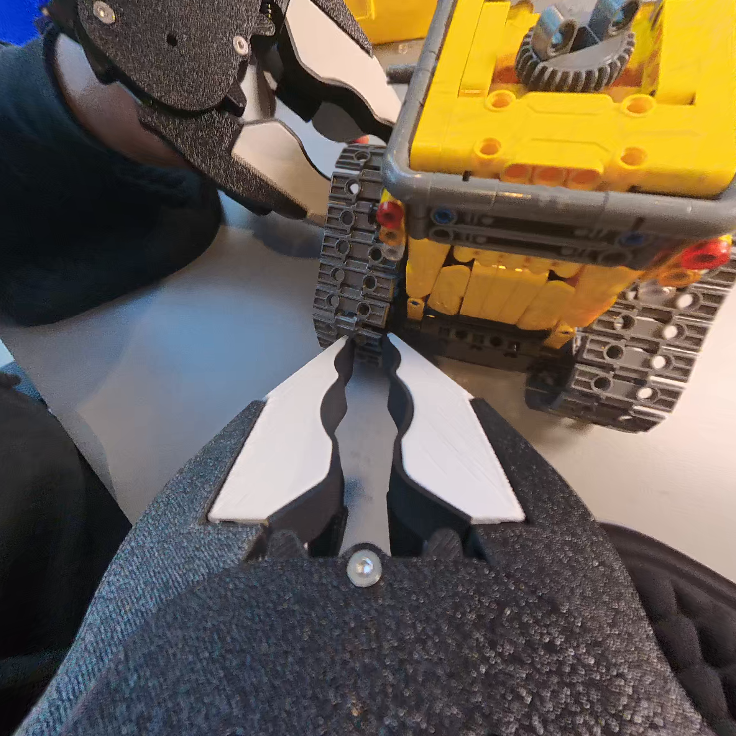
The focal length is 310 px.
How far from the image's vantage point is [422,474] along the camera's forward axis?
0.235 ft

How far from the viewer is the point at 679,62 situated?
0.223 ft

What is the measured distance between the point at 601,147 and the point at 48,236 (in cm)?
33.5

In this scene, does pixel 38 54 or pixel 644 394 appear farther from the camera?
pixel 38 54

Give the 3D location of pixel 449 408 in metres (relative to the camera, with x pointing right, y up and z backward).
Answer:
(0.024, -0.012, -0.092)

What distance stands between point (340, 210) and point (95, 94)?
0.137 m

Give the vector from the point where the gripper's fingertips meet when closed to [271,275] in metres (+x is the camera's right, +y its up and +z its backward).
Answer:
(-0.069, 0.051, -0.068)

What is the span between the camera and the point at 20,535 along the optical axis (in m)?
0.152

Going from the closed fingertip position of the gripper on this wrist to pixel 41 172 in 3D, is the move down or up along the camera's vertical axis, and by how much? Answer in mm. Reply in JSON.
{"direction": "up", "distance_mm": 104}

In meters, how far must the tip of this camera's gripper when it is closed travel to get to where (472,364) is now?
0.067

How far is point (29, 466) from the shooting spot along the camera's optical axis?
169 millimetres

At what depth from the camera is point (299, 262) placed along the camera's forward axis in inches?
8.67

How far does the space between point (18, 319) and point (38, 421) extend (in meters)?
0.097

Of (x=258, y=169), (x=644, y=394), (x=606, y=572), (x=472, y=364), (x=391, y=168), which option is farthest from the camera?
(x=472, y=364)

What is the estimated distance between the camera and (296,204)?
155mm

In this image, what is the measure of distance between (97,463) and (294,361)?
0.142 metres

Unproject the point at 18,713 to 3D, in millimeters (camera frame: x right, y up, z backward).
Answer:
(-127, -125, -112)

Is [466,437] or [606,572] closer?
[606,572]

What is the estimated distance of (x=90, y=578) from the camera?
0.158 metres

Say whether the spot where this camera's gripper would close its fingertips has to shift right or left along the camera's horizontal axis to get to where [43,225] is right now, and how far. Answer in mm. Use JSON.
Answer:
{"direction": "left", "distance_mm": 233}

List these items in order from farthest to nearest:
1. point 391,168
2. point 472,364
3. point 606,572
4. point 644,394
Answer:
point 472,364 > point 644,394 > point 391,168 > point 606,572

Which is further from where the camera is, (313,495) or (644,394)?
(644,394)

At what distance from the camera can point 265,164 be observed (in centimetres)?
14.4

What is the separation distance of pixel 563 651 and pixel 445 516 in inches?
1.02

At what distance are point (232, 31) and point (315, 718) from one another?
200mm

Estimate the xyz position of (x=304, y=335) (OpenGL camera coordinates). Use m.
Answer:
(-0.042, 0.021, -0.203)

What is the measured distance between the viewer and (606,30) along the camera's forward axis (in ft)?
0.239
